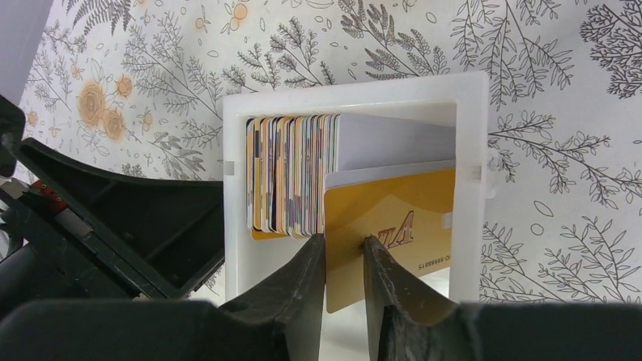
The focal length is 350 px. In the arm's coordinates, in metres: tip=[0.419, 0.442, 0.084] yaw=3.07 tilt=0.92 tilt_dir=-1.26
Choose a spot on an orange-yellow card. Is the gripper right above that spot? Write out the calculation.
Orange-yellow card: pixel (397, 210)
Going straight down, the gripper lands at: (344, 241)
Offset right in the picture ~ 0.018 m
Offset up in the picture ~ 0.012 m
Picture right, in the arm's axes = (cos(yaw), sin(yaw)) = (cos(3.07), sin(3.07)) = (-0.997, 0.072)
Picture up, in the arm's axes = (-sin(yaw), cos(yaw)) = (-0.072, -0.997)
Move = offset right * picture right + offset up * picture up = 0.018 * (-0.997, 0.072) + 0.012 * (-0.072, -0.997) = (-0.019, -0.011) m
New position = tip + move = (0.419, 0.442) + (-0.019, -0.011) = (0.400, 0.431) m
Length of the move = sqrt((-0.019)**2 + (-0.011)**2) = 0.022 m
Lined up (within 0.02 m)? 0.022 >= 0.02, so no
